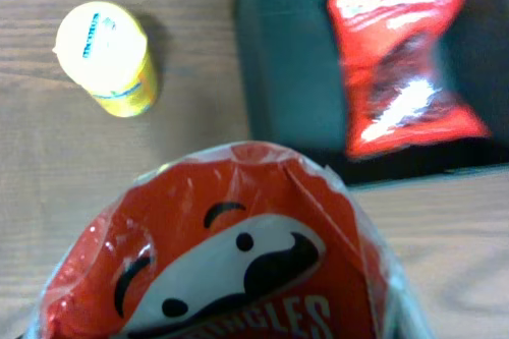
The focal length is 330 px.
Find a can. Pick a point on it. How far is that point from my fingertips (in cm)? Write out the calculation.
Where the fingertips would meet: pixel (213, 285), depth ≈ 9.5 cm
Can: pixel (100, 49), depth ≈ 21.1 cm
Ahead = object depth − fingertip depth = 21.1 − 9.5 = 11.6 cm
Right of the fingertips ≈ -7.4 cm
Down from the fingertips ≈ -11.0 cm
Distance = √(ahead² + right² + down²) = √(11.6² + (-7.4)² + (-11.0)²) = 17.6 cm
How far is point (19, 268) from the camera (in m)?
0.276
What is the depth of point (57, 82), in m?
0.299
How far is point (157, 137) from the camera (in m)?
0.295
